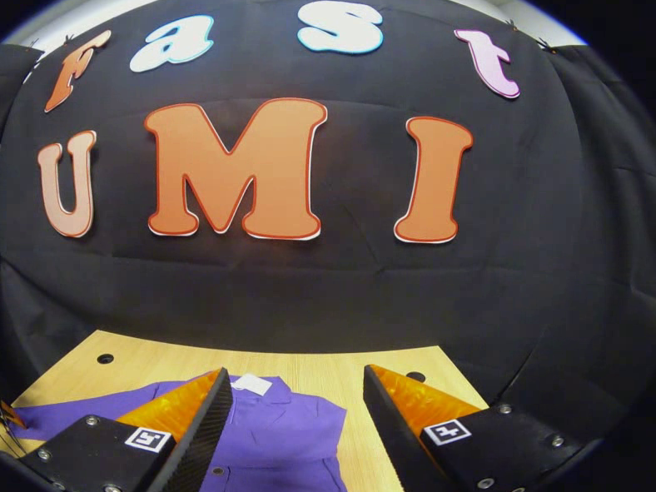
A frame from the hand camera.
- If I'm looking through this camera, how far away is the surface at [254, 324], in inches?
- around 24.0 inches
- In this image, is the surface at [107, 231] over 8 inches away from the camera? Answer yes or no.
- yes
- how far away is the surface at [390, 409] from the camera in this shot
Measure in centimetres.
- around 9.3 centimetres
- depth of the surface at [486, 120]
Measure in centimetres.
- around 46.6 centimetres
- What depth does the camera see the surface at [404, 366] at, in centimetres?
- around 65.1 centimetres
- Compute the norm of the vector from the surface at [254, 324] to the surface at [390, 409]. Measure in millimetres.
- around 573 millimetres
